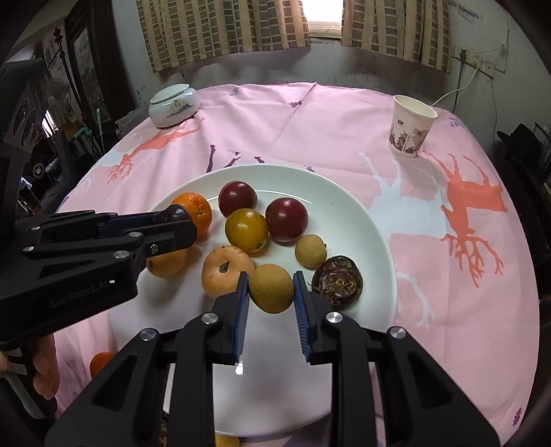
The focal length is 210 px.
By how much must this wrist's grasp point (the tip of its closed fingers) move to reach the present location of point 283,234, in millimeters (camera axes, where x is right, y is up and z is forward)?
(8, 28, 51)

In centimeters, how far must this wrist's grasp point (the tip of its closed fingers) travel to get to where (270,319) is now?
5.0

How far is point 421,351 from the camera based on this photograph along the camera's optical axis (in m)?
0.048

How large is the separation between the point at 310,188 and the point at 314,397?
19.2cm

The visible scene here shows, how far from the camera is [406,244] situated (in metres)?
0.183

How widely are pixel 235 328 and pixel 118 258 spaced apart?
0.053m

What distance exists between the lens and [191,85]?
101.0 cm

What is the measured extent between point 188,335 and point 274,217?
12.9 cm

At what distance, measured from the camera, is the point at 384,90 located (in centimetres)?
73.7

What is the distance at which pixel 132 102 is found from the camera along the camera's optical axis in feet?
3.821

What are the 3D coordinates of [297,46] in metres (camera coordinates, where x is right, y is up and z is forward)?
(0.108, 0.775, 0.673)

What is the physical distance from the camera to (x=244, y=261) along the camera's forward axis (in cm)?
16.2

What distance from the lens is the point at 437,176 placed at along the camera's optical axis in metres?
0.228

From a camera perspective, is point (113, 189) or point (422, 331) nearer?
point (422, 331)

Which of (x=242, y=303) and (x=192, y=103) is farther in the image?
(x=192, y=103)

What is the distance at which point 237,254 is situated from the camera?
16.4cm

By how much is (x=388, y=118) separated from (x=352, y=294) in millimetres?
370

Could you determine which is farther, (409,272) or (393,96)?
(393,96)

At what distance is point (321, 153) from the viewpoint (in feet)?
0.952

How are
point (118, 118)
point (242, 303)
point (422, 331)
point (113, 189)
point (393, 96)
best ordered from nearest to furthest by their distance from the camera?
point (242, 303)
point (422, 331)
point (113, 189)
point (393, 96)
point (118, 118)

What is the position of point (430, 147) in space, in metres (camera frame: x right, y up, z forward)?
(0.271, 0.133, 0.272)

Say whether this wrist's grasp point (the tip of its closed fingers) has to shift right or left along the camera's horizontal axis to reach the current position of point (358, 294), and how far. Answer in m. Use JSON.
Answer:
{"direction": "right", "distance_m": 0.063}

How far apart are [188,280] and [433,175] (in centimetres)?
33.3

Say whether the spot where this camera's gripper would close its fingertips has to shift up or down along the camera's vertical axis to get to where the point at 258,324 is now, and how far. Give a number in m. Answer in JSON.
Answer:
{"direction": "down", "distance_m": 0.044}

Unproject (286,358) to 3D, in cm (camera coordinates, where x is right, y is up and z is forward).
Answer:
(1.0, -10.2, 13.8)

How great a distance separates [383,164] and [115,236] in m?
0.313

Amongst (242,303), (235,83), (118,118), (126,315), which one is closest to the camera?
(242,303)
